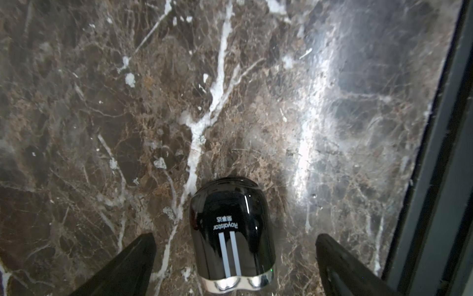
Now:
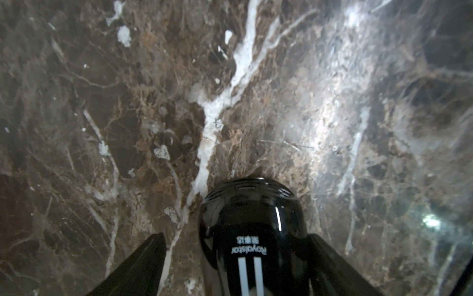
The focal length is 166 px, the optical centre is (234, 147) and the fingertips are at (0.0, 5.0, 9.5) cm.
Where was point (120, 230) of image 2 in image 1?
[126, 230]
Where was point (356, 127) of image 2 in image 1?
[300, 135]
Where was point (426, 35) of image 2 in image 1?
[337, 71]
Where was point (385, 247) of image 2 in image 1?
[334, 224]
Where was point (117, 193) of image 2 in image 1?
[124, 198]
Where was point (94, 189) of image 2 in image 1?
[105, 197]
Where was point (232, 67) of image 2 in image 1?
[209, 98]
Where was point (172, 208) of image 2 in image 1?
[169, 207]
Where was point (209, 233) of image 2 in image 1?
[197, 217]
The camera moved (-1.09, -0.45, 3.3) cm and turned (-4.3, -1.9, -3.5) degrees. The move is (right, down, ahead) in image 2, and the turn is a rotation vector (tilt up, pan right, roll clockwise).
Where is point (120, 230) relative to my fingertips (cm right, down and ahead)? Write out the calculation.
Same point in image 1: (126, 230)
Lens distortion: small
Without the rotation = (126, 230) rotated by (4.3, 1.9, 3.5) degrees = (133, 207)
Shift in y = 207 - 230 = -23 px
Pixels from centre = 207 - 147 = 60 px
Depth = (focal length · move down - pixels from centre · move ahead) / shift = (166 · (-0.45) - 60 · 3.3) / (-23) = (-74.7 - 198) / (-23) = -272.7 / (-23) = 11.9 cm
Right of the camera ≈ -8.2 cm
Down from the camera ≈ 5.6 cm
Offset = (right, down, depth) - fingertips = (-8.2, 5.6, 11.9) - (0.0, 5.0, 9.5) = (-8.2, 0.6, 2.4) cm
Is that point where the fingertips would close? no
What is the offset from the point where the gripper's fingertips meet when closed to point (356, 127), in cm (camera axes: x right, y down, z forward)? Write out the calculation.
Same point in image 1: (300, 135)
Lens distortion: small
Without the rotation = (300, 135) rotated by (4.3, 1.9, 3.5) degrees = (308, 126)
Shift in x = 308 - 356 = -48 px
Pixels from centre = 308 - 234 = 74 px
Depth = (focal length · move right - pixels from centre · move ahead) / shift = (166 · (-1.09) - 74 · 3.3) / (-48) = (-180.94 - 244.2) / (-48) = -425.14 / (-48) = 8.9 cm
Right of the camera = (x - centre x) · depth / focal length = (356 - 234) · 8.9 / 166 = 6.5 cm
Down from the camera = (y - centre y) · depth / focal length = (127 - 147) · 8.9 / 166 = -1.1 cm
Offset = (right, down, depth) - fingertips = (6.5, -1.1, 8.9) - (0.0, 5.0, 9.5) = (6.5, -6.1, -0.6) cm
Is that point where the fingertips would close? no
